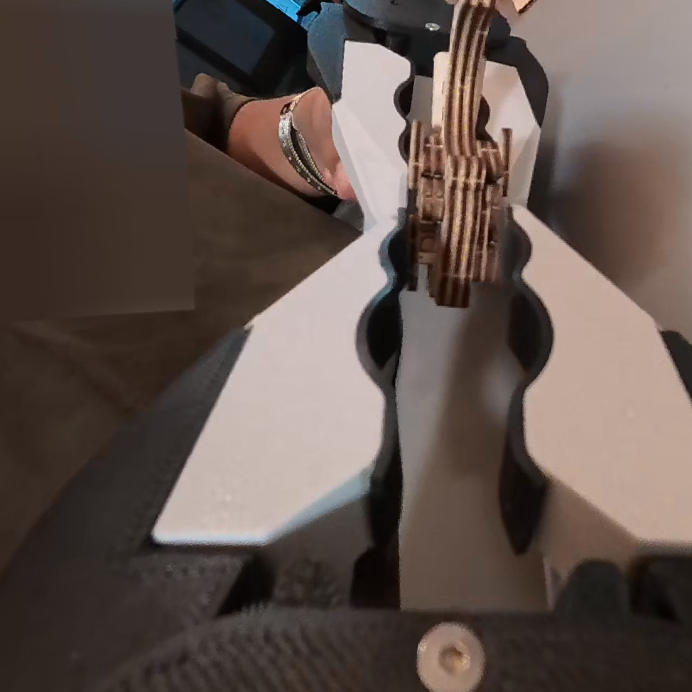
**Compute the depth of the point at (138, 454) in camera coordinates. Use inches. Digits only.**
3

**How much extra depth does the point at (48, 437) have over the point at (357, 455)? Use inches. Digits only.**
6

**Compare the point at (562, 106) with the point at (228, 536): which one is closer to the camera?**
point at (228, 536)

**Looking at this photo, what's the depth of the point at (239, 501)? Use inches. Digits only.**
3

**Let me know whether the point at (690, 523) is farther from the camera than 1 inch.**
yes

